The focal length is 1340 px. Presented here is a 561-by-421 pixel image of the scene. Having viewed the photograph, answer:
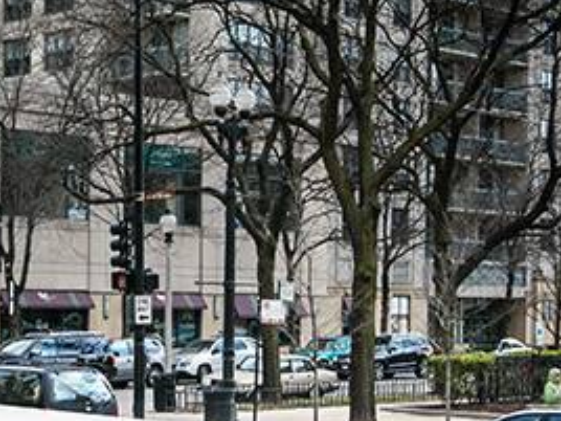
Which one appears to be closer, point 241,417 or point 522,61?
point 241,417

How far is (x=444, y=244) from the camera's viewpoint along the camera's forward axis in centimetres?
3371

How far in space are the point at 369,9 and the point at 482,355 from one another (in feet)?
43.8

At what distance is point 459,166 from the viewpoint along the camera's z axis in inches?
2160

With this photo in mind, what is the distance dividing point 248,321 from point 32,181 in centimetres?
2080

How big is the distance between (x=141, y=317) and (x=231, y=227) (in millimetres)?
6569

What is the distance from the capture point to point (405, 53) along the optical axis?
3198 centimetres

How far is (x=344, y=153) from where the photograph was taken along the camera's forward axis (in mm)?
51952

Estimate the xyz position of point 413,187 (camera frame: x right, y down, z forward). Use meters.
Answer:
(3.50, -0.59, 36.96)

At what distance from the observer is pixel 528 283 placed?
3216 inches

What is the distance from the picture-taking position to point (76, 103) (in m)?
40.1

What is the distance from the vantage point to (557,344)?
156ft

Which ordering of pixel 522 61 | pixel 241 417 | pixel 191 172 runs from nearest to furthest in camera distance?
pixel 241 417
pixel 191 172
pixel 522 61

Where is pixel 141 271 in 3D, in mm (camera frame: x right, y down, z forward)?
(-2780, 1208, 26880)

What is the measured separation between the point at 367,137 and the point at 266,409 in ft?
31.8

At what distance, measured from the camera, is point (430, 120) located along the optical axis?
30.8m

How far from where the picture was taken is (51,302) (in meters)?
55.1

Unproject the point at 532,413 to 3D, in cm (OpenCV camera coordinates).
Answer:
(314, 256, 1729)

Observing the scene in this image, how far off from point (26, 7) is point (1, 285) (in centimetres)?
1106

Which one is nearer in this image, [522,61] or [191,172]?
[191,172]

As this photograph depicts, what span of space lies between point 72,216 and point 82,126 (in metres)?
20.2

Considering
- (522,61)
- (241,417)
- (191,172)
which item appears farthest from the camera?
(522,61)
